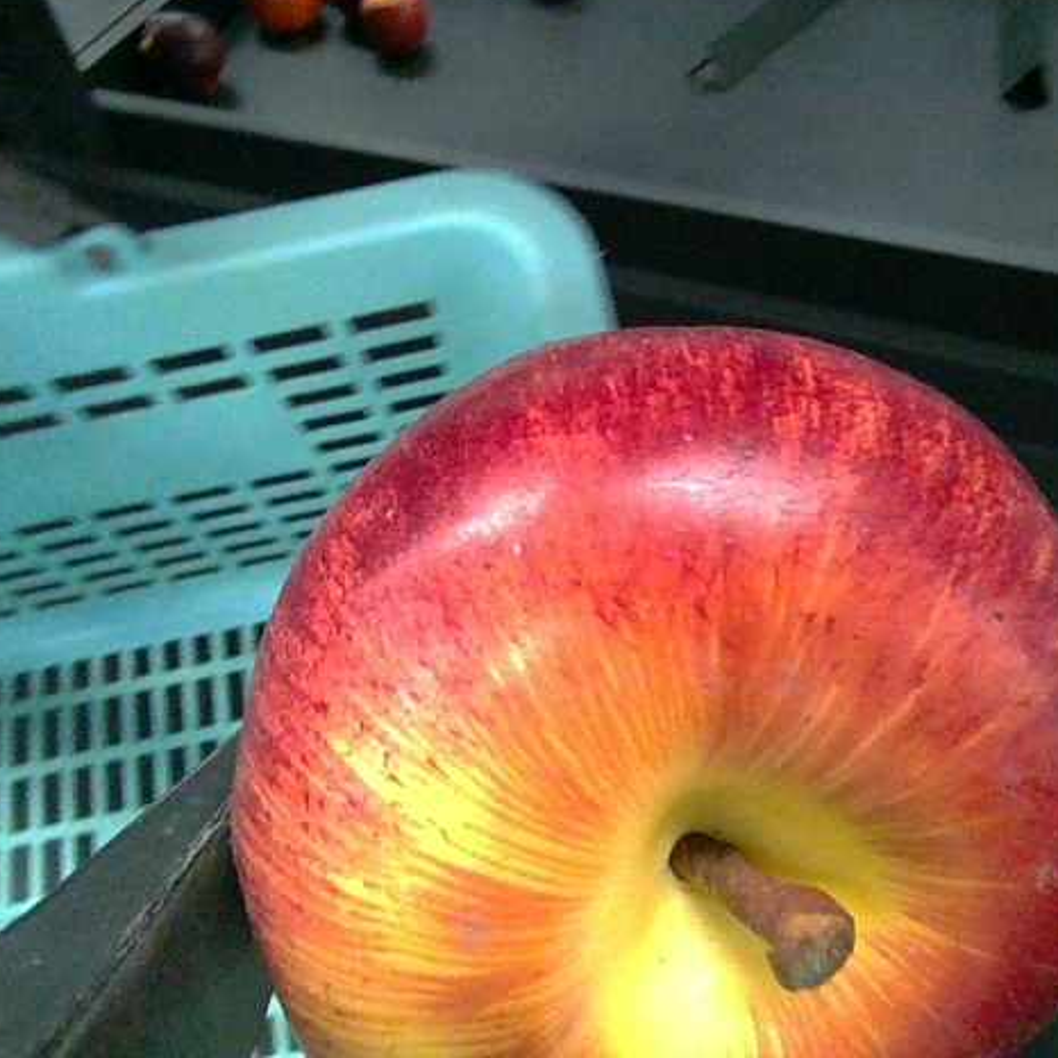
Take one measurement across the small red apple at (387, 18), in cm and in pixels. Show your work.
Actual size ≈ 7.9 cm
Edges: (359, 18), (427, 18)
Apparent size = 427 - 359 = 68 px
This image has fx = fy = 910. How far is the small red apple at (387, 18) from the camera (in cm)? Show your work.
Distance from the camera = focal length * actual size / apparent size = 910 * 7.9 / 68 = 105.7 cm
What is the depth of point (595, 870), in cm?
6.2
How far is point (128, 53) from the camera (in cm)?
98.4
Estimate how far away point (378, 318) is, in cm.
31.9
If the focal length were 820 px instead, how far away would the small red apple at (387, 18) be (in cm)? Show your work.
Distance from the camera = focal length * actual size / apparent size = 820 * 7.9 / 68 = 95.3 cm
